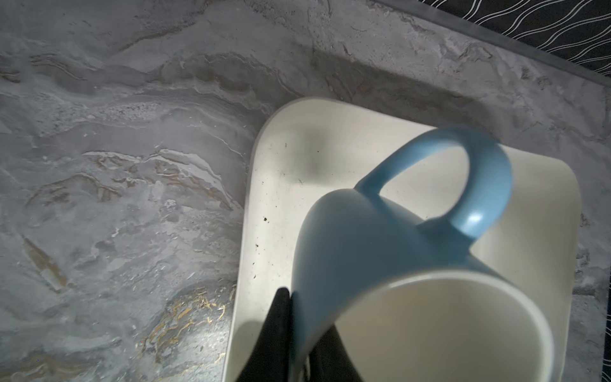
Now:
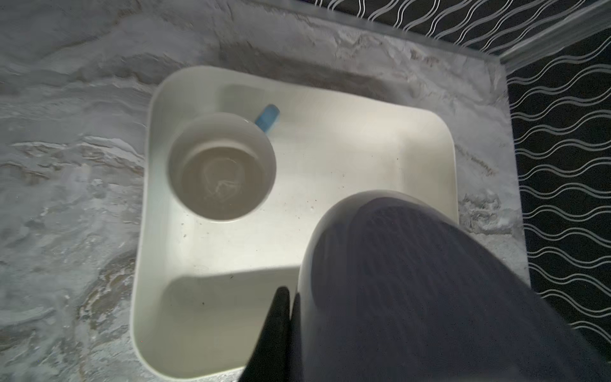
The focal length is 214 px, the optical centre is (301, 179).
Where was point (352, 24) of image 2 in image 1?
[458, 28]
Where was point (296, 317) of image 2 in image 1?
on the gripper
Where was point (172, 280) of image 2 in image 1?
[239, 318]
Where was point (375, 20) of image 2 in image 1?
[482, 24]
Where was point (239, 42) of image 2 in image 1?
[334, 45]
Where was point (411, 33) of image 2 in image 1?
[519, 44]
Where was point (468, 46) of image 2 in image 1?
[582, 64]
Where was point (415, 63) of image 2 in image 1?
[524, 83]
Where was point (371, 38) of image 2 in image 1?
[481, 49]
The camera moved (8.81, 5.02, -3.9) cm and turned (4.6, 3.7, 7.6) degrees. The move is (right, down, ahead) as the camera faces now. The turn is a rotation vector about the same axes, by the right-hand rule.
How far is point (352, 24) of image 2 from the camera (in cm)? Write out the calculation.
Match in image 1: (458, 28)
Lens distortion: small, but non-square pixels can throw off triangulation
Depth by eye ≈ 37.0 cm
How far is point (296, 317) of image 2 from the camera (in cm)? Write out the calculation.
Match in image 1: it moves with the camera, so can't triangulate
Depth by eye ≈ 7.5 cm
